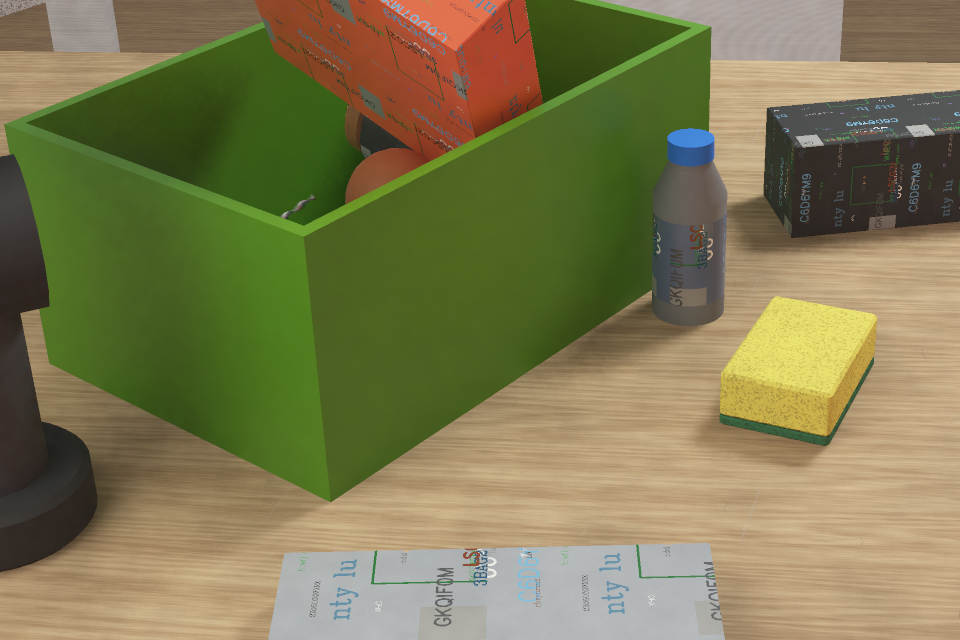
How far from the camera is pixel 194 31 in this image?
381.2 centimetres

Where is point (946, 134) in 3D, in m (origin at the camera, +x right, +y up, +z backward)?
(0.329, 0.131, -1.243)

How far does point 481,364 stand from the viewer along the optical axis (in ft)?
3.54

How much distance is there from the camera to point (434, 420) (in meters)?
1.06

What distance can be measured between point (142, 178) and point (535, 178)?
235 mm

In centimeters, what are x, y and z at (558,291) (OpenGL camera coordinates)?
(5.0, 1.8, -112.1)

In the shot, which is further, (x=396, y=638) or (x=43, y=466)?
(x=43, y=466)

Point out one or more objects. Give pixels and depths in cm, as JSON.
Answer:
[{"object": "bottle", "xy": [689, 233], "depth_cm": 113.0}]

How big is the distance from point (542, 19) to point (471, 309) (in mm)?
290

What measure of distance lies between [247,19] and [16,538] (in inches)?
119.19

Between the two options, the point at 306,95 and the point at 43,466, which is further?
the point at 306,95

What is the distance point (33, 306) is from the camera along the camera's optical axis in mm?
922

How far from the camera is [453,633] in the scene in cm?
85.9

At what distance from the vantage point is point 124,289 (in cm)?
105.8

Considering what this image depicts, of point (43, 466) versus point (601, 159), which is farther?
point (601, 159)

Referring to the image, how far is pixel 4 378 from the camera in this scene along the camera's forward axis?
93.5cm

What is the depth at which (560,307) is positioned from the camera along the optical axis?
1.13 meters

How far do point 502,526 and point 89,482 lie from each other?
23.4 centimetres
